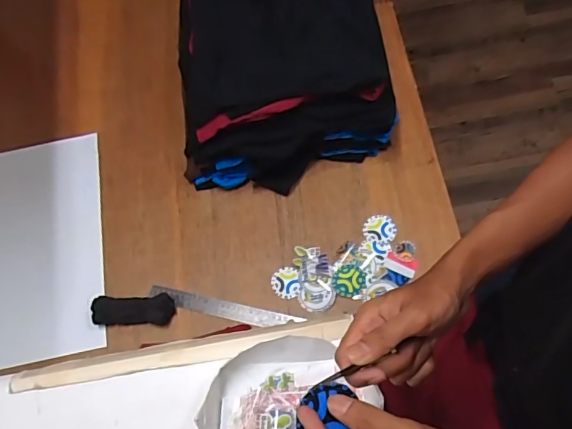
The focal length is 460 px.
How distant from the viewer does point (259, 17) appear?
2.992 ft

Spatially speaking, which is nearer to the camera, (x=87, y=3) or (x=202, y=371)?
(x=202, y=371)

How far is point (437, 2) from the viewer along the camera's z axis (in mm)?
2033

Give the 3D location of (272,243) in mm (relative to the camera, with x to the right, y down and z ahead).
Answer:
(-19, 53, 808)

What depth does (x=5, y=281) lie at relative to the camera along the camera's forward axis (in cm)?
100.5

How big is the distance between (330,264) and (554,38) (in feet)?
5.563

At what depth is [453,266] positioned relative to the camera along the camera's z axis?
391 mm

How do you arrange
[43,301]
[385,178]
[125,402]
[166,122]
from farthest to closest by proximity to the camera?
1. [43,301]
2. [166,122]
3. [385,178]
4. [125,402]

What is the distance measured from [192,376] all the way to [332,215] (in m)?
0.376

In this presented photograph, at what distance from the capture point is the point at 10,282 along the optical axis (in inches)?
39.72

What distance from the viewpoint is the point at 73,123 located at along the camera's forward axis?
998 mm

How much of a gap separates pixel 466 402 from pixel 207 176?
0.571 m

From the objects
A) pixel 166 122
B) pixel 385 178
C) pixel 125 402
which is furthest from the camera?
pixel 166 122

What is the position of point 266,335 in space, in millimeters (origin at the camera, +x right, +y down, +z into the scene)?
(-23, 154, 575)

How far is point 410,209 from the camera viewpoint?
0.801 meters

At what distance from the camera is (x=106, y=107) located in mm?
1005

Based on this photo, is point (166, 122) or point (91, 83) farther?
point (91, 83)

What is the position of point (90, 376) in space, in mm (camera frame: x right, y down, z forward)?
(-239, 203, 589)

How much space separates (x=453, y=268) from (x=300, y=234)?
0.437m

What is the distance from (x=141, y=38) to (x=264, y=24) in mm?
296

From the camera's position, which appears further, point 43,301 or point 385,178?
point 43,301

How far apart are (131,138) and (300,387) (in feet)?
2.068

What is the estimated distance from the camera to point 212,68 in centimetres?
87.8
